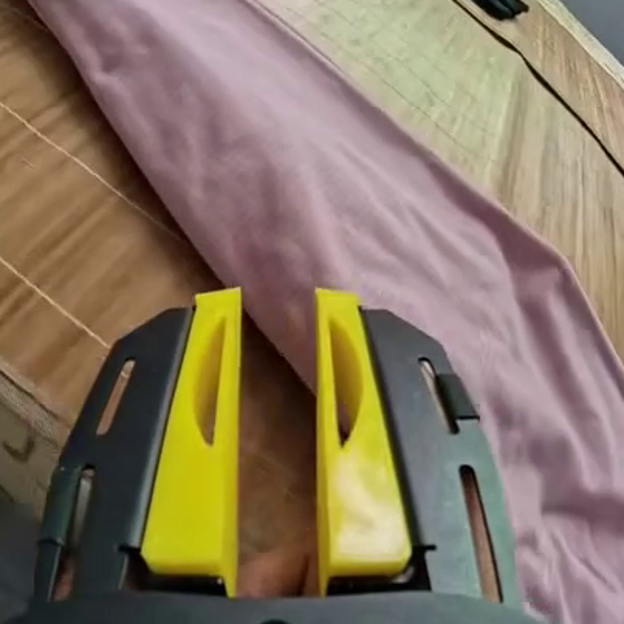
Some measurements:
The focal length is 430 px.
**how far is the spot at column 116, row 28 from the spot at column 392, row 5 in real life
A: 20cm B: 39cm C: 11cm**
B: 39cm

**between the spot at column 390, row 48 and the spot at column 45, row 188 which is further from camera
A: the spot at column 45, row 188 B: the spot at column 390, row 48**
B: the spot at column 390, row 48

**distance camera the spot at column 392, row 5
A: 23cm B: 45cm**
B: 45cm

